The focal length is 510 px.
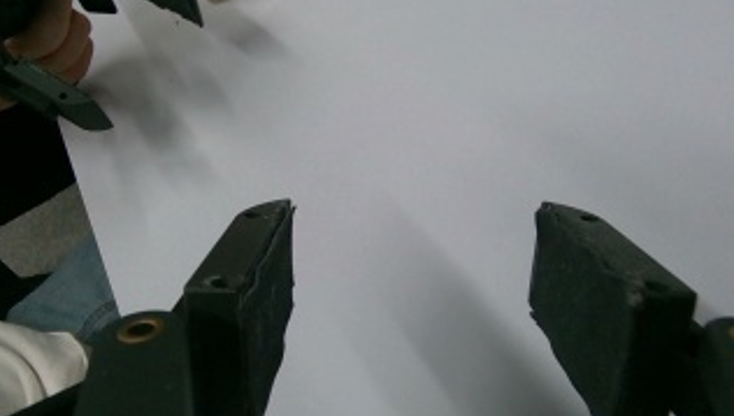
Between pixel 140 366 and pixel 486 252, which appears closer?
pixel 140 366

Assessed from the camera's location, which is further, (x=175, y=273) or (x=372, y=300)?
(x=175, y=273)

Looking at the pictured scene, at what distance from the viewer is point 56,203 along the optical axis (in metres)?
1.481

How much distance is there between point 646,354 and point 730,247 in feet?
0.263

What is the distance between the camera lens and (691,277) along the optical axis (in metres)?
0.128

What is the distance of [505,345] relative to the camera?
0.452 ft

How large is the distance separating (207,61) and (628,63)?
0.735 ft

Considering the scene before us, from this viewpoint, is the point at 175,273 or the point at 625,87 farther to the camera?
the point at 175,273

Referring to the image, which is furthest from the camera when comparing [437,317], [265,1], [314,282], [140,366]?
[265,1]

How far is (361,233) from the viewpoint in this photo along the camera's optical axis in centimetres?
17.9

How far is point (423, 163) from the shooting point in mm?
185

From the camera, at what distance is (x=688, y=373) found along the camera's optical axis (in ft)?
0.222

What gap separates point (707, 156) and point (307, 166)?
0.138 m

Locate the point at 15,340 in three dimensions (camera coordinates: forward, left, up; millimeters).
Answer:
(354, 249, -94)

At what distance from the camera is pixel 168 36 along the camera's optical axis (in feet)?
1.098

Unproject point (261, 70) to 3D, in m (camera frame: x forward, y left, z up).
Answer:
(0.265, 0.056, 0.073)

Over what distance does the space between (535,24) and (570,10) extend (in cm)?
1.4

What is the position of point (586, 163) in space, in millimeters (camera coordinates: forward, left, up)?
(158, -69, 14)

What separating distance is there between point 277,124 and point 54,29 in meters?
0.151

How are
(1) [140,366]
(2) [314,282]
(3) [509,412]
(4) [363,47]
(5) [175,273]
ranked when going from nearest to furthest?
1. (1) [140,366]
2. (3) [509,412]
3. (2) [314,282]
4. (5) [175,273]
5. (4) [363,47]

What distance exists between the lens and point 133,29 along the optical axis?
36.3 cm

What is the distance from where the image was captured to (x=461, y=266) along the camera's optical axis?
15.6cm

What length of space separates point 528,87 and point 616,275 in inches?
4.98
